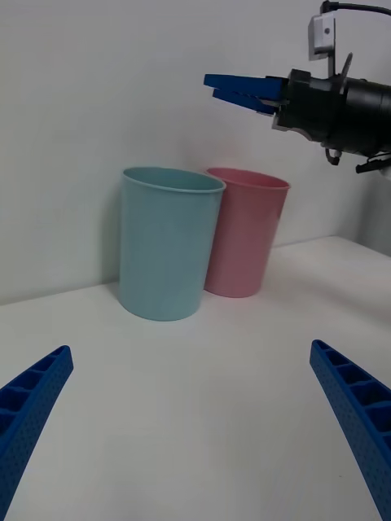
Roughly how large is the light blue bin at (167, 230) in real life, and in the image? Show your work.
True size ≈ 26.0 cm
Edges: (148, 318), (176, 170)
Apparent size = sqrt((176 - 148)^2 + (318 - 170)^2) = 151 px
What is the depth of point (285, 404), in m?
0.372
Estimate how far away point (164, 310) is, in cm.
49.0
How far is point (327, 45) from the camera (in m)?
0.326
